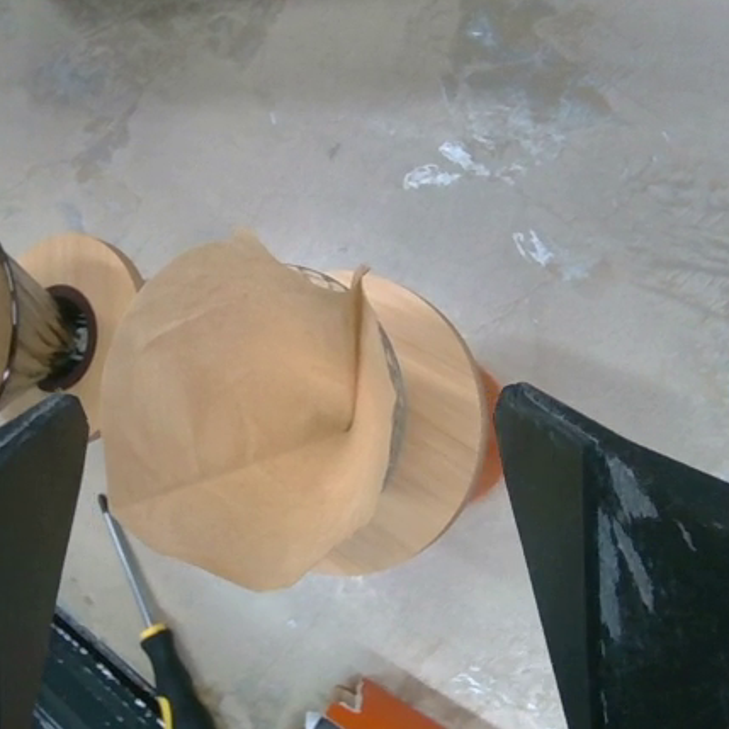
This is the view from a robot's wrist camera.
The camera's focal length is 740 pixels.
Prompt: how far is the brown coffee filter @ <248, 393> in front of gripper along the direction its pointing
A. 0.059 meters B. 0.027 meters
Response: A

